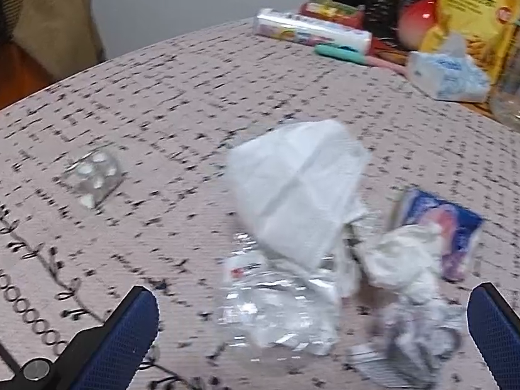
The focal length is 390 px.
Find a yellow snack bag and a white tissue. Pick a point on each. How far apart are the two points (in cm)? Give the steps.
Yellow snack bag: at (480, 0), depth ≈ 67.2 cm
White tissue: at (295, 178), depth ≈ 21.4 cm
Offset across the image ≈ 50.9 cm
Depth offset = 67.2 − 21.4 = 45.8 cm
Distance = √(offset across the image² + depth offset²) = √(50.9² + 45.8²) = 68.5 cm
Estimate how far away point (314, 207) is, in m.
0.214
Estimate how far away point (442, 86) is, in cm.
58.2
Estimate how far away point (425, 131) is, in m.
0.504
